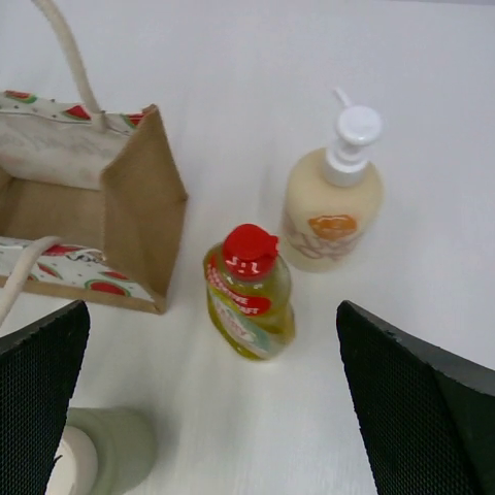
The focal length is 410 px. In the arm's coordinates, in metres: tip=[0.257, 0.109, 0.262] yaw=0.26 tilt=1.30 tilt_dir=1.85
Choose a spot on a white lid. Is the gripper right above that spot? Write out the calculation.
White lid: pixel (359, 126)
Spot straight below the gripper: (232, 384)
Error right in the image ≈ 0.089 m
Error up in the image ≈ 0.138 m
Image right, in the arm's axes = (cos(yaw), sin(yaw)) = (cos(0.26), sin(0.26)) = (0.966, 0.257)
Image up, in the arm's axes = (-sin(yaw), cos(yaw)) = (-0.257, 0.966)
Move = error right · image right + error up · image up = 0.089 · (0.966, 0.257) + 0.138 · (-0.257, 0.966) = (0.051, 0.156) m
Goal = tip + move = (0.257, 0.109) + (0.051, 0.156) = (0.308, 0.265) m
Distance to move = √(0.051² + 0.156²) = 0.164 m
Lined up (within 0.02 m)? 0.164 ≥ 0.02, so no
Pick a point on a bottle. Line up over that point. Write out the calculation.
Bottle: pixel (334, 196)
Spot straight below the gripper: (232, 384)
Error right in the image ≈ 0.083 m
Error up in the image ≈ 0.121 m
Image right, in the arm's axes = (cos(yaw), sin(yaw)) = (cos(0.26), sin(0.26)) = (0.966, 0.257)
Image up, in the arm's axes = (-sin(yaw), cos(yaw)) = (-0.257, 0.966)
Move = error right · image right + error up · image up = 0.083 · (0.966, 0.257) + 0.121 · (-0.257, 0.966) = (0.049, 0.138) m
Goal = tip + move = (0.257, 0.109) + (0.049, 0.138) = (0.306, 0.247) m
Distance to move = √(0.049² + 0.138²) = 0.146 m
Lined up already (within 0.02 m)? 0.146 ≥ 0.02, so no
